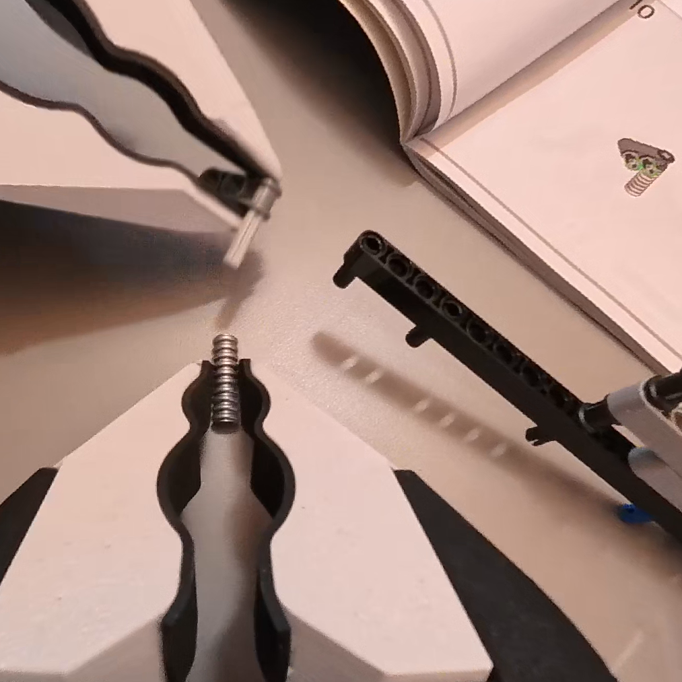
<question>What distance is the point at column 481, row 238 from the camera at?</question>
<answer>Approximately 0.185 m.</answer>
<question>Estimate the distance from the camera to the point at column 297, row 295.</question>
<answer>Approximately 0.167 m.</answer>
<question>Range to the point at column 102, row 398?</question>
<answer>Approximately 0.143 m.</answer>
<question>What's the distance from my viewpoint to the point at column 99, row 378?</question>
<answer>Approximately 0.146 m.</answer>
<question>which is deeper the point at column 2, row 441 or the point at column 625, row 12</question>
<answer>The point at column 625, row 12.</answer>
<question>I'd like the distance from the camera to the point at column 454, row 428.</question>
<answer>Approximately 0.158 m.</answer>
